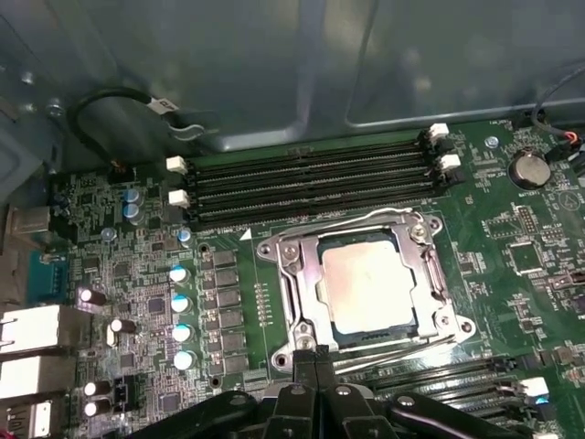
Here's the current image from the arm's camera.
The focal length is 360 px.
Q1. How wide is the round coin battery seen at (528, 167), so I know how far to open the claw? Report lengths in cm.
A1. 2.3 centimetres

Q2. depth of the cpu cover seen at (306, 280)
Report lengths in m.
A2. 0.182 metres

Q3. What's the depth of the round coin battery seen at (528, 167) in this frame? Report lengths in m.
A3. 0.209 metres

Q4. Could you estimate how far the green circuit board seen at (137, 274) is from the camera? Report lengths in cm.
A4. 18.7 centimetres

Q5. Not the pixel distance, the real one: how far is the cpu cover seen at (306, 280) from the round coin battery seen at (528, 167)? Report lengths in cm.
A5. 14.6 centimetres

